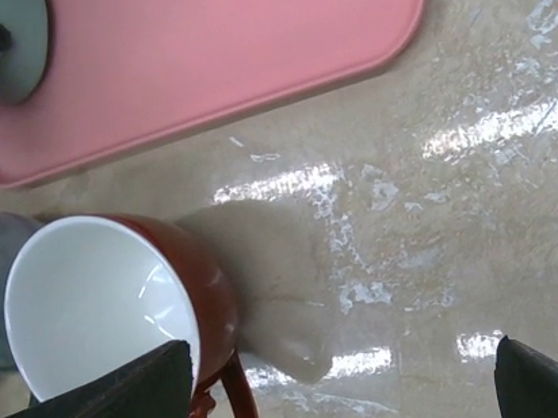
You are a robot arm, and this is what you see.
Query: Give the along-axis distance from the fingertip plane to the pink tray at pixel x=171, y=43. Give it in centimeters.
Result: 20.8 centimeters
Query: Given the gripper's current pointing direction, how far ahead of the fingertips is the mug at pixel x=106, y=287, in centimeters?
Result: 11.1 centimeters
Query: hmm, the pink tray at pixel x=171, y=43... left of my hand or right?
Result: left
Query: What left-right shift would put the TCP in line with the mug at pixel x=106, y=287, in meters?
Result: left: 0.135 meters
